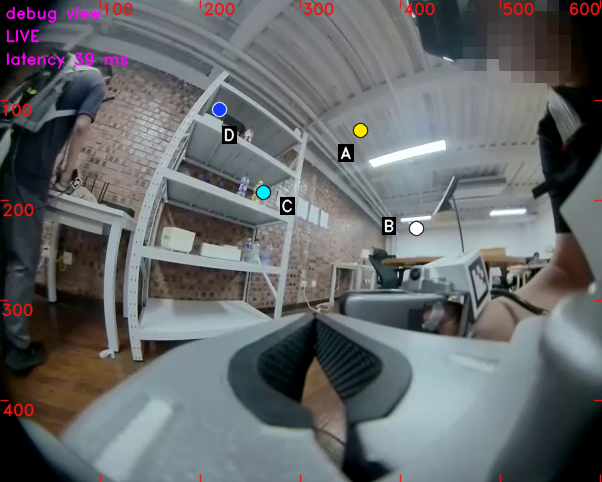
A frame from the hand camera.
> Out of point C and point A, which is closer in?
Closer: point C
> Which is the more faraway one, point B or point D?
Point B is more distant.
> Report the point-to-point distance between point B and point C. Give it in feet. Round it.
~17 feet
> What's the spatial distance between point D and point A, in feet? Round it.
Straight line: 7 feet.
